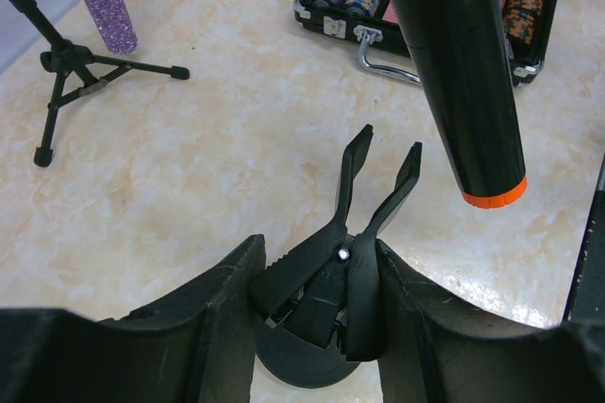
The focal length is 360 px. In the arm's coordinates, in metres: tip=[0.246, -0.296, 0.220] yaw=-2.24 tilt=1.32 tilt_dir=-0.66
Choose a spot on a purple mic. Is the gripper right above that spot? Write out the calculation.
Purple mic: at (124, 42)
Going straight down, the gripper lands at: (328, 319)
Error right in the picture ≈ -0.235 m
Error up in the picture ≈ 0.308 m
Picture right, in the arm's axes = (cos(yaw), sin(yaw)) = (cos(-2.24), sin(-2.24)) = (-0.620, -0.784)
Picture up, in the arm's axes = (-sin(yaw), cos(yaw)) = (0.784, -0.620)
Move = error right · picture right + error up · picture up = -0.235 · (-0.620, -0.784) + 0.308 · (0.784, -0.620) = (0.387, -0.007) m
Goal = tip + move = (0.246, -0.296) + (0.387, -0.007) = (0.633, -0.303) m
Distance to move = √(0.387² + (-0.007)²) = 0.387 m
Lined up (within 0.02 m)? 0.387 ≥ 0.02, so no
